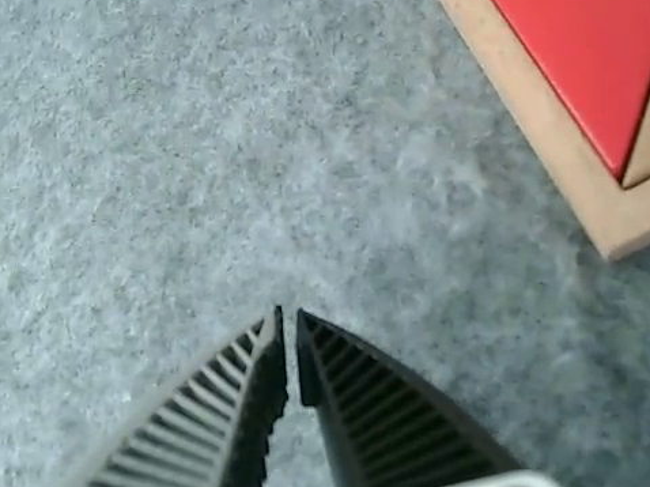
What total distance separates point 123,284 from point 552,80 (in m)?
0.128

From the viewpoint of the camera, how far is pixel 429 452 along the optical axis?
8.5cm

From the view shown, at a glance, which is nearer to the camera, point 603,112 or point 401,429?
point 401,429

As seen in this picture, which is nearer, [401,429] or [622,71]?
[401,429]

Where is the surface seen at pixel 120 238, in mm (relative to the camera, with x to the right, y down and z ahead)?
(-62, -1, 187)

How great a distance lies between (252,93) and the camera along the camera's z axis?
18.1 centimetres

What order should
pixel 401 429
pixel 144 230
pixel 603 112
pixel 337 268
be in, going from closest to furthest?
pixel 401 429 → pixel 603 112 → pixel 337 268 → pixel 144 230

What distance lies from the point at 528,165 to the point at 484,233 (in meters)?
0.019

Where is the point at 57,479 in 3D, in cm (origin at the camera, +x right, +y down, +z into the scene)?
(-7.3, 6.4, 17.2)

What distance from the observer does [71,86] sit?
21.8 cm

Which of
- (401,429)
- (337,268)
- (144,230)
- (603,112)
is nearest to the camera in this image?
(401,429)

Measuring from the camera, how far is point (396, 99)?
159mm

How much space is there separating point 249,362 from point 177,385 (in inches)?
0.50

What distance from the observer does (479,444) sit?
0.086 meters

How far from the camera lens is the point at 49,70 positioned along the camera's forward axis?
22.7cm

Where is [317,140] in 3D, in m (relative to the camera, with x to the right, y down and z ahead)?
(-0.002, -0.028, 0.166)

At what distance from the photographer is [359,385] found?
10.1 cm

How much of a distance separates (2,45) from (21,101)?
0.109ft

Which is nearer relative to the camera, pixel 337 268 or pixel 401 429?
pixel 401 429

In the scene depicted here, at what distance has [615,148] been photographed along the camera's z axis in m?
0.123

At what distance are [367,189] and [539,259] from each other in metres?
0.045

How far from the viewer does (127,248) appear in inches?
7.28

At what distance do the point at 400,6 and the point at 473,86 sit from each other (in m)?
0.035
